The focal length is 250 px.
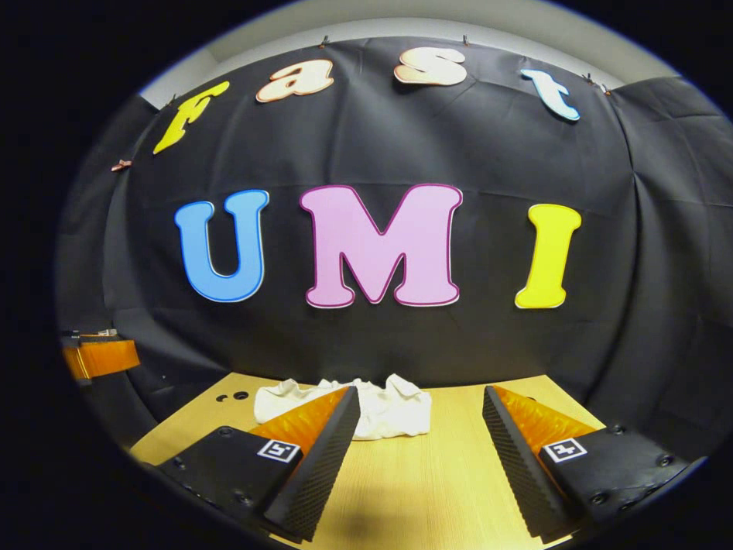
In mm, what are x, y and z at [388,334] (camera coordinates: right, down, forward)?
(53, 172, 618)

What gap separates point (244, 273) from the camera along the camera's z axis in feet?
2.009

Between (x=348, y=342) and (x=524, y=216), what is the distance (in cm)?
58.5

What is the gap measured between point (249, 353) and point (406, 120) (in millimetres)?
882

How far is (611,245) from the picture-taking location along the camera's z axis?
0.452 meters

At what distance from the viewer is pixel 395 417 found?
20.35 inches

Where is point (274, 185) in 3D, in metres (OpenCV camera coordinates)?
(-0.238, -0.248, 0.553)

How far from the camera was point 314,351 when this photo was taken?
678 millimetres

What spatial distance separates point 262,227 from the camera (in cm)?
58.2

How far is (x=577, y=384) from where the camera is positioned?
533mm

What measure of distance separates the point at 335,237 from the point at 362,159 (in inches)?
8.40

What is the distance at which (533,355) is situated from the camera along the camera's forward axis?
58.1cm

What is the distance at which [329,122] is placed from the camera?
1.647 feet

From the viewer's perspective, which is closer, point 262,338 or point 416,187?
point 416,187

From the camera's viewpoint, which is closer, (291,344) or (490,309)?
(490,309)

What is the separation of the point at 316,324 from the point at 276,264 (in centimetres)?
20.1

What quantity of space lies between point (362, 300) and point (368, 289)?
3.9 cm

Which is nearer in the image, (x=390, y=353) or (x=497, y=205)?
(x=497, y=205)

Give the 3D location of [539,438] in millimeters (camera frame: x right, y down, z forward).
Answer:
(66, 77, 61)

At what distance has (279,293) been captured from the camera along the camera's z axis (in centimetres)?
62.2

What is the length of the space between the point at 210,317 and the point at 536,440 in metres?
0.869
